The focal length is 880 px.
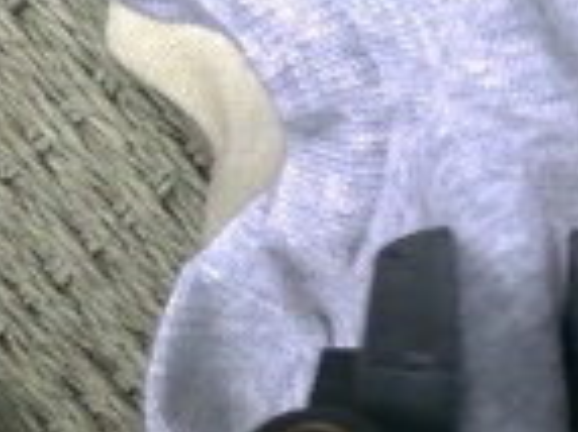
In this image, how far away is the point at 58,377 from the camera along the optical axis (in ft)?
0.637

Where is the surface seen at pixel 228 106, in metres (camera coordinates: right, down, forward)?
(-0.010, -0.020, 0.168)

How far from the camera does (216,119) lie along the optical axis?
0.172 metres

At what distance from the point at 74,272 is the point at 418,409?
134mm

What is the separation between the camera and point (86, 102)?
0.194 metres

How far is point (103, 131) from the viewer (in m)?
0.193

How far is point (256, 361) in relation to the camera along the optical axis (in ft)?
0.398

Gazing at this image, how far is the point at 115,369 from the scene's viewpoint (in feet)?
0.629

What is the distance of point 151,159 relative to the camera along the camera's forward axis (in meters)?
0.191

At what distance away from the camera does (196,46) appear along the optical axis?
0.172 metres

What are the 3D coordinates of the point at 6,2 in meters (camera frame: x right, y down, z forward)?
(-0.058, -0.045, 0.197)

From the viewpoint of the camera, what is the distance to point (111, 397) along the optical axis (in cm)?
19.2

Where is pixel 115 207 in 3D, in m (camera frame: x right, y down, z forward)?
(-0.035, -0.002, 0.192)
